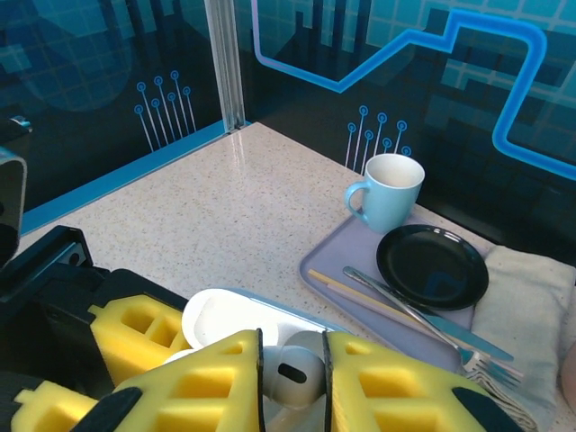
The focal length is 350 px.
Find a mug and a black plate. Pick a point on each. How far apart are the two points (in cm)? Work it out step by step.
Mug: at (387, 193), depth ≈ 48.2 cm
Black plate: at (432, 265), depth ≈ 49.5 cm
Offset in the image plane ≈ 12.1 cm
Depth offset = 49.5 − 48.2 = 1.3 cm
Straight-line distance = √(offset in the image plane² + depth offset²) = √(12.1² + 1.3²) = 12.2 cm
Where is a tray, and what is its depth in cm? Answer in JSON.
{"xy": [333, 261], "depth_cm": 51.5}
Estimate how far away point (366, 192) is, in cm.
50.9
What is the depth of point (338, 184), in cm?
64.9
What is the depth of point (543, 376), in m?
0.367
